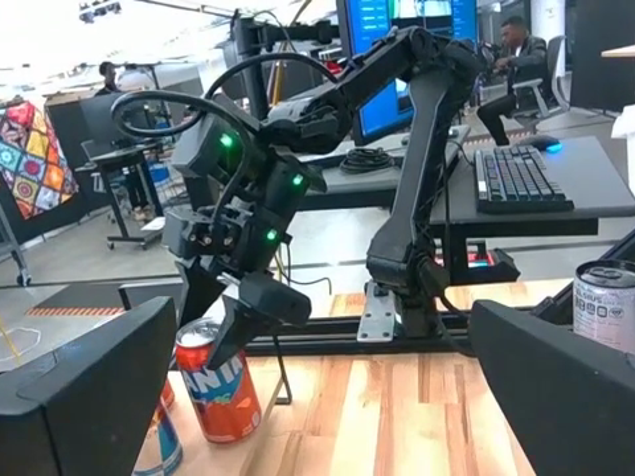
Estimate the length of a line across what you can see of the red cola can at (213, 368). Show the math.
Real size ≈ 13.1 cm
Endpoints: (196, 320), (240, 439)
Size in pixels = √((240 − 196)² + (439 − 320)²) = 127 px
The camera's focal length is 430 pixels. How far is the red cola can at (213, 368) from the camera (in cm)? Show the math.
Depth = focal length × real size ÷ size in pixels = 430 × 13.1 ÷ 127 = 44.4 cm
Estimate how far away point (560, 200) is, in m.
0.747
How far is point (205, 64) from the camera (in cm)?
539.1
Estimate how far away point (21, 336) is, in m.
2.961
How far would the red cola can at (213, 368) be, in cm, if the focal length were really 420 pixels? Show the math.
Depth = focal length × real size ÷ size in pixels = 420 × 13.1 ÷ 127 = 43.3 cm
